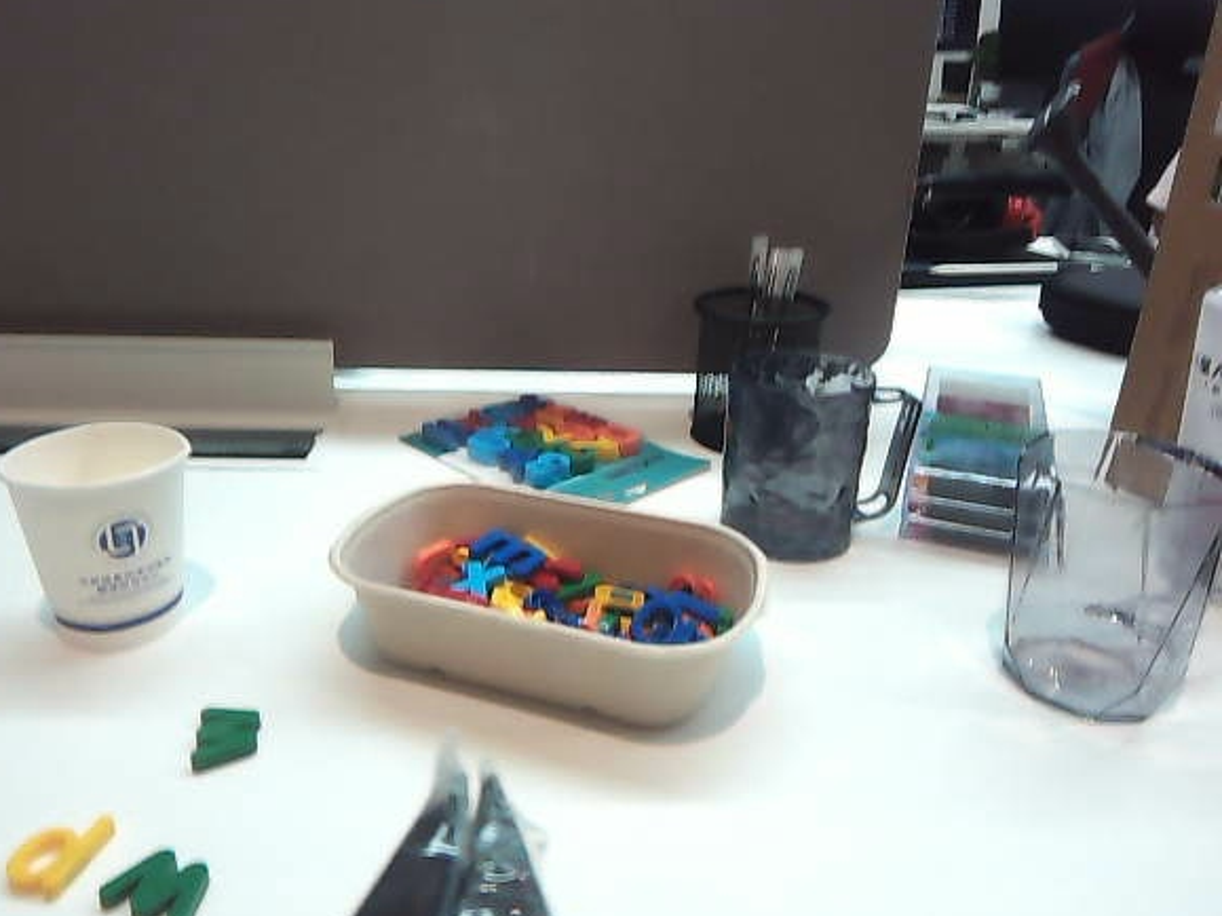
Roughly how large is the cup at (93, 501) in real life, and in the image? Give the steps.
Physical size ~ 9.6 cm
Endpoints: (93, 423), (93, 634)
Size in the image = 634 - 423 = 211 px
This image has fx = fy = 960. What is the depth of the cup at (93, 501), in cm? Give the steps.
Depth = focal length * physical size / size in the image = 960 * 9.6 / 211 = 43.7 cm
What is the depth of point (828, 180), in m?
0.685
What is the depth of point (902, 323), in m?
0.953
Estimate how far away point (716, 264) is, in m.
0.708
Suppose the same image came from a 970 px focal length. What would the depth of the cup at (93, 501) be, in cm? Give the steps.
Depth = focal length * physical size / size in the image = 970 * 9.6 / 211 = 44.1 cm
